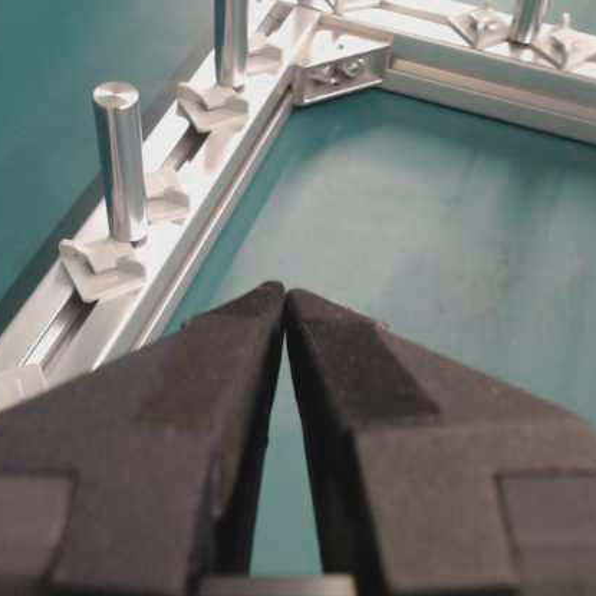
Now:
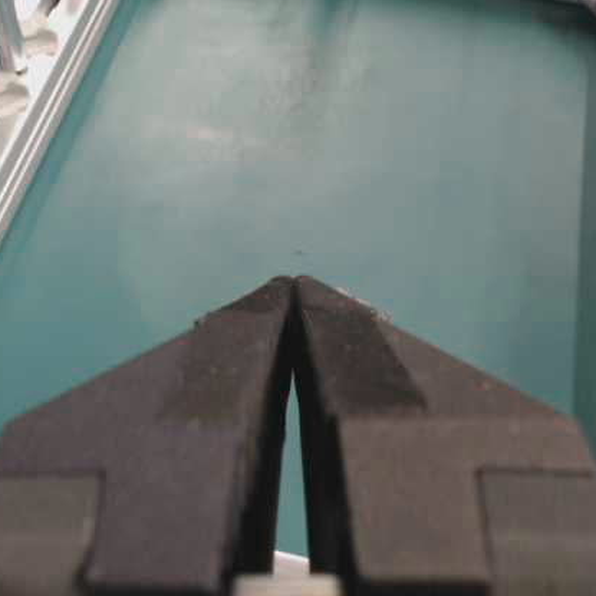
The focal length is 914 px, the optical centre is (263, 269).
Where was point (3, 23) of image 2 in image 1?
[124, 179]
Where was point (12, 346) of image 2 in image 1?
out of view
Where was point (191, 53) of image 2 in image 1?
[350, 230]
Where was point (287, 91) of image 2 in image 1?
[473, 290]
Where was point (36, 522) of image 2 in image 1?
on the gripper
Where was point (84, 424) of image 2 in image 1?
on the gripper
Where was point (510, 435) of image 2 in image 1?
on the gripper
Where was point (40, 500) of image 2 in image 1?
on the gripper
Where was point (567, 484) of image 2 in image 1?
on the gripper
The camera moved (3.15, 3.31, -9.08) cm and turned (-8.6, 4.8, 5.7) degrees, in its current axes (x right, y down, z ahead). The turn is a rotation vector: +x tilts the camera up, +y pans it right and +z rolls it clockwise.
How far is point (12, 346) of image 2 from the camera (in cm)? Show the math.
In image 1: out of view, so can't triangulate
Depth by eye ≈ 32.0 cm
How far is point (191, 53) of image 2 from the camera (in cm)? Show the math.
In image 1: (350, 230)
Lens distortion: small
Corrected for the turn = (350, 230) rotated by (8.6, -4.8, -5.7) degrees = (263, 86)
Disparity in x = 263 - 191 = 72 px
Pixels from centre = 263 - 263 = 0 px
Depth = (focal length * move right - pixels from centre * move ahead) / disparity = (914 * 3.15 - 0 * (-9.08)) / 72 = (2879.1 - 0) / 72 = 2879.1 / 72 = 40.0 cm
